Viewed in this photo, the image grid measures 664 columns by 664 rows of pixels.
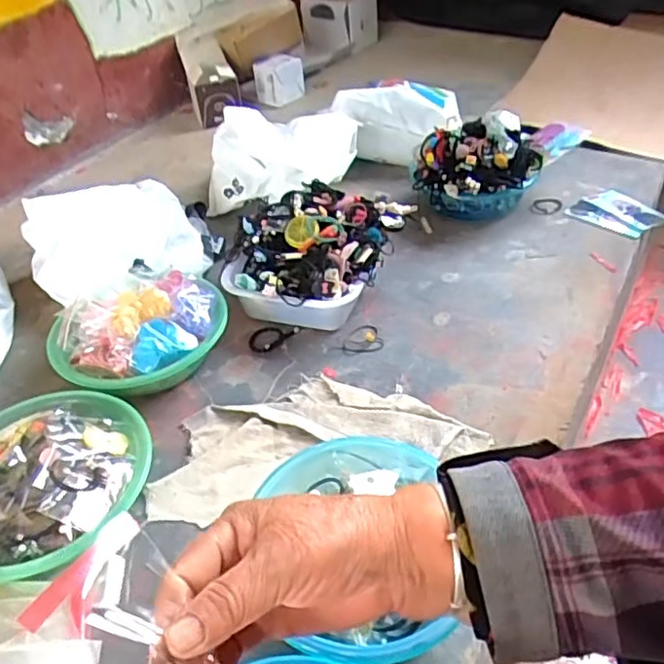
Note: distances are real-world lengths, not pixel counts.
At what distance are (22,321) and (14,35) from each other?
0.706 meters

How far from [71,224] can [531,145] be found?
0.815 m

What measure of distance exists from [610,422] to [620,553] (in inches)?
31.77

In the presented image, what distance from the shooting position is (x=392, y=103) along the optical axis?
49.81 inches

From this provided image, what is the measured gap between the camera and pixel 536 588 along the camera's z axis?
0.279m

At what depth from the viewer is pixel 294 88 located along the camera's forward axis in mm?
1767

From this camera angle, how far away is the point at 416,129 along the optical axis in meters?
1.273

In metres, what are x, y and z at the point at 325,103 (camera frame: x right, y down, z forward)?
(-0.019, -0.678, 1.853)

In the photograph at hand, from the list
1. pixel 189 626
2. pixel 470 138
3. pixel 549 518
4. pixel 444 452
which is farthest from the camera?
pixel 470 138

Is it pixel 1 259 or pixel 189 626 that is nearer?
pixel 189 626

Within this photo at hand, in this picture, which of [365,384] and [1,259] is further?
[1,259]

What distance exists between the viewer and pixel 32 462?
688mm

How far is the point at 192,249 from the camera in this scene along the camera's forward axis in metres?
1.087

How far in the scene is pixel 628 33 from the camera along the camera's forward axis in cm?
145.3

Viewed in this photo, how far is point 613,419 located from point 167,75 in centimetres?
146.2

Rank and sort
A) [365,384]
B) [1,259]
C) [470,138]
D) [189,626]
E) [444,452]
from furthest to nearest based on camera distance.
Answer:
[1,259], [470,138], [365,384], [444,452], [189,626]

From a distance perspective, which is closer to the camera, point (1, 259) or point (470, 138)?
point (470, 138)

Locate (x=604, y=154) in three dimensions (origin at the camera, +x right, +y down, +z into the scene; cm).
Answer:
(55.3, -36.1, 126.9)

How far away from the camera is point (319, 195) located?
0.998 meters

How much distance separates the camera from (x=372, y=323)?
36.94 inches

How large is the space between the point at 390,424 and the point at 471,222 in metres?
0.515

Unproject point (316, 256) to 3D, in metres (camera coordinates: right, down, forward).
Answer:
(-0.021, -0.106, 0.878)
